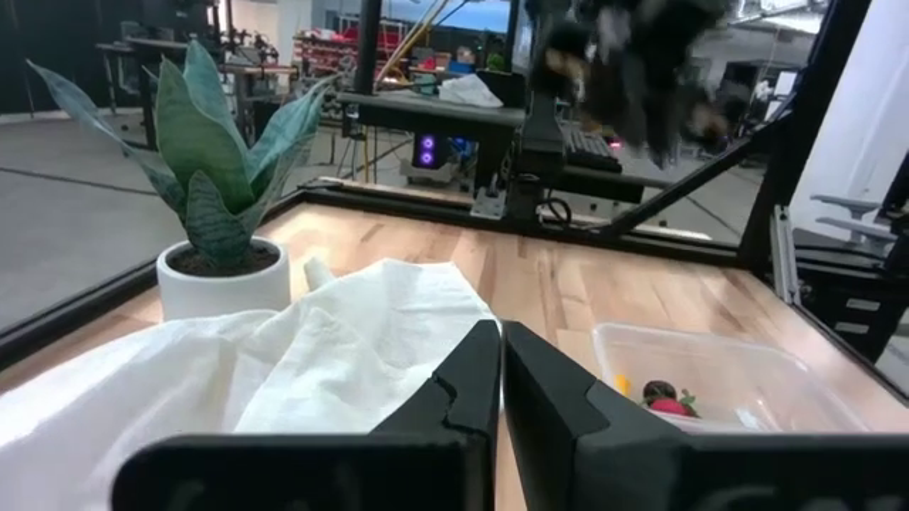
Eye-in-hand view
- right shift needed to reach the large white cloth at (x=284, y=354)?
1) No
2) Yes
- 1)
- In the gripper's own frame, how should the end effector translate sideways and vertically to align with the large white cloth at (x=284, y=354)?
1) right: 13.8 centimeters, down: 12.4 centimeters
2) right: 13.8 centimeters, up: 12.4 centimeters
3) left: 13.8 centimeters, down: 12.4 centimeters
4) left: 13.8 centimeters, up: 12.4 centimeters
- 3)
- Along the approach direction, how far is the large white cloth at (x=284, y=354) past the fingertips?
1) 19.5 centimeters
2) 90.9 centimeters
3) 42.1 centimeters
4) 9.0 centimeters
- 1)
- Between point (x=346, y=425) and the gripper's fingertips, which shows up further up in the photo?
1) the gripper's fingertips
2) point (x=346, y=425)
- 1)
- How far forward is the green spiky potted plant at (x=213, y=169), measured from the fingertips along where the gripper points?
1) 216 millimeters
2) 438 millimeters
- 1)
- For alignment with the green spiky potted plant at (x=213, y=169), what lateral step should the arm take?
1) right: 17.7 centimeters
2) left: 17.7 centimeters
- 2)
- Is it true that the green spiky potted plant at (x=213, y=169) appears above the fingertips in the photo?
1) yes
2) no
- 1)
